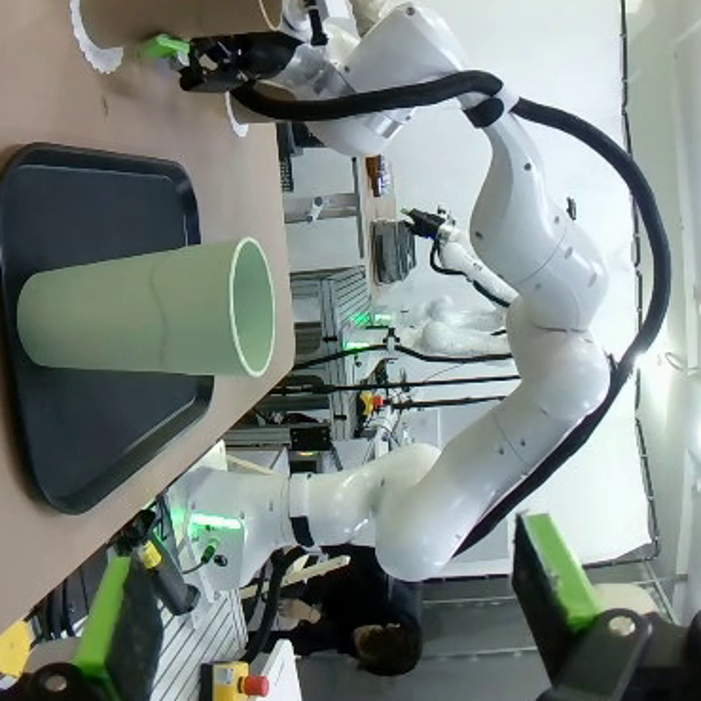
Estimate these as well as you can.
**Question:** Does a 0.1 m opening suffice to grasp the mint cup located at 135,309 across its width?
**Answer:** Yes.

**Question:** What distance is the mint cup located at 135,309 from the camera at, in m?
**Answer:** ~0.395 m.

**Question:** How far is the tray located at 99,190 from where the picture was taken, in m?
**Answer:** ~0.543 m.

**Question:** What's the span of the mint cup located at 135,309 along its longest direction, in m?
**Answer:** ~0.177 m.

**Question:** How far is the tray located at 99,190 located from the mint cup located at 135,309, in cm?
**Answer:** ~19.3 cm.

